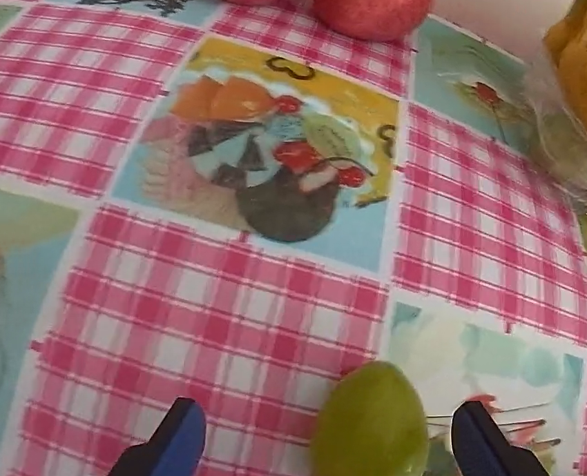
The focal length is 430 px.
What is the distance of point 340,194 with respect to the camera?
7.23 inches

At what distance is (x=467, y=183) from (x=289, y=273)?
111 mm

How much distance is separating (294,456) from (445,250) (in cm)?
11.0

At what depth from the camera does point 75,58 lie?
18.9 cm

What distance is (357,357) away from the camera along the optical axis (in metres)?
0.154

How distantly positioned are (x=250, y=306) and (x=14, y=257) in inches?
3.86

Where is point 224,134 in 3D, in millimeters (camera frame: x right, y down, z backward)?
(-31, -47, -185)

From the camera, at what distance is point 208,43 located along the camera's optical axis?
0.703 ft

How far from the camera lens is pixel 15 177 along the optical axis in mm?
155

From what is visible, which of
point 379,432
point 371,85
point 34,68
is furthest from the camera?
point 371,85

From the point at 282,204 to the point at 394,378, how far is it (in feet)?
0.275

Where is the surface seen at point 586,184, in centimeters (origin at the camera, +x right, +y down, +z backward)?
(16.9, -3.7, -20.4)

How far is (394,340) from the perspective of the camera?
0.524ft

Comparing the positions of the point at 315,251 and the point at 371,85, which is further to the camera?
the point at 371,85

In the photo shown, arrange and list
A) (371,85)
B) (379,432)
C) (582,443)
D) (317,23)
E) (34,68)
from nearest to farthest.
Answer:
(379,432), (582,443), (34,68), (371,85), (317,23)

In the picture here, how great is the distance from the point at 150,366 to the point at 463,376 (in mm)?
124

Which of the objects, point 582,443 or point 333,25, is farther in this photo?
point 333,25

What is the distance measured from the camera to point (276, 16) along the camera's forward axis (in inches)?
9.78

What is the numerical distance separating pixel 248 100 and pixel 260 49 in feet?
0.156

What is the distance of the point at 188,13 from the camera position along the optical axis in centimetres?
22.8

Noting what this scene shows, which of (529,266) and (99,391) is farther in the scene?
(529,266)

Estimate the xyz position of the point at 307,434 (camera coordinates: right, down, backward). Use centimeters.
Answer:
(0.4, 6.9, -13.8)

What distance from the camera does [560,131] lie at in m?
0.201
